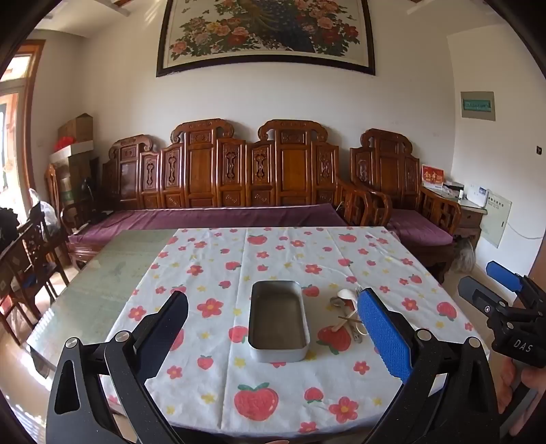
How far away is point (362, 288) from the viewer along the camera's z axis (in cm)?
57.1

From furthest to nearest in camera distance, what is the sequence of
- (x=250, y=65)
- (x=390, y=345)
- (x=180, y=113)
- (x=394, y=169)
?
1. (x=394, y=169)
2. (x=180, y=113)
3. (x=250, y=65)
4. (x=390, y=345)

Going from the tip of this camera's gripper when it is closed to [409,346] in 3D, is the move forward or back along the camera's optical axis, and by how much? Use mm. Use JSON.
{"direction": "back", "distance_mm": 71}

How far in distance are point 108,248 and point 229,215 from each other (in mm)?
801

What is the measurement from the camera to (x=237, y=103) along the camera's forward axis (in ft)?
4.484

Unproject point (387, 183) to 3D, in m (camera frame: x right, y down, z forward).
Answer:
(0.946, -0.400, 1.514)

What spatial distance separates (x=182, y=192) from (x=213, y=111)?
0.681m

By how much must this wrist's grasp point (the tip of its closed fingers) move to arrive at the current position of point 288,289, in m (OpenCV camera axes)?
(0.043, 0.115, 0.409)

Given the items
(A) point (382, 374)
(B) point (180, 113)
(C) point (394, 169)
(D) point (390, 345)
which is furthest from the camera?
(C) point (394, 169)

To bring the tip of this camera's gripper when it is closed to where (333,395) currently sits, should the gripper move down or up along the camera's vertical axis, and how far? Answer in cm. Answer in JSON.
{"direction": "down", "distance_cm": 27.0}

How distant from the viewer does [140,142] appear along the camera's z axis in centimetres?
140.1

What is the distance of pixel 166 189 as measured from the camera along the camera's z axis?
1507mm

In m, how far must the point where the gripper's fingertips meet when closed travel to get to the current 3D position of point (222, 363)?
0.346

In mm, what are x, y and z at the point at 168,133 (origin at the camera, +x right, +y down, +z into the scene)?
(-855, -813, 1426)

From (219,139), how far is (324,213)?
3.078ft

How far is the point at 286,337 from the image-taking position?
43.0 cm

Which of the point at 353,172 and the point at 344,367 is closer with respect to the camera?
the point at 344,367

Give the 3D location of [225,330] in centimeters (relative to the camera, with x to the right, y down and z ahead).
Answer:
(-11.1, 22.7, 44.5)

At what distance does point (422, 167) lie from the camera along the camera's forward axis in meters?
1.483

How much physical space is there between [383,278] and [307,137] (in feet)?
3.940

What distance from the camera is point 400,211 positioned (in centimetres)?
146.8

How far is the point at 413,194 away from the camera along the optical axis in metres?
1.523

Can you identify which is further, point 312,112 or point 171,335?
point 312,112

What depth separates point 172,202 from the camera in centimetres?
153.0

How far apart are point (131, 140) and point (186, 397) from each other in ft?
6.189

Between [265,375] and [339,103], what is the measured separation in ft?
5.681

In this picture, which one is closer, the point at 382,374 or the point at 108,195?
the point at 382,374
